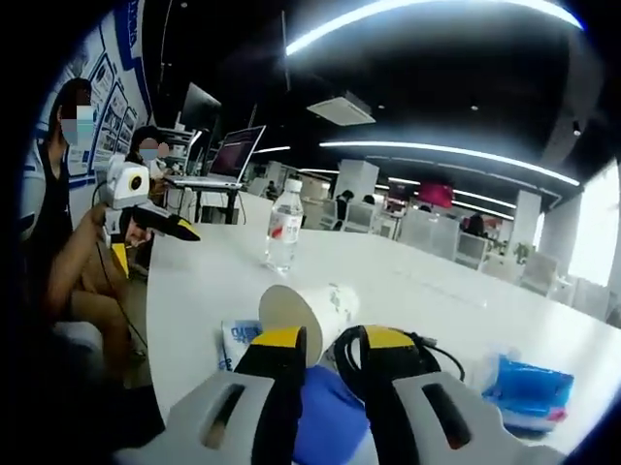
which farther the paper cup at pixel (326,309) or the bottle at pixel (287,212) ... the bottle
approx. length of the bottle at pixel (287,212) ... 17.7 centimetres
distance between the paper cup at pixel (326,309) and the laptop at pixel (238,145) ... 82.4 centimetres
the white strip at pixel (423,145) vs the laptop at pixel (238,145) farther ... the white strip
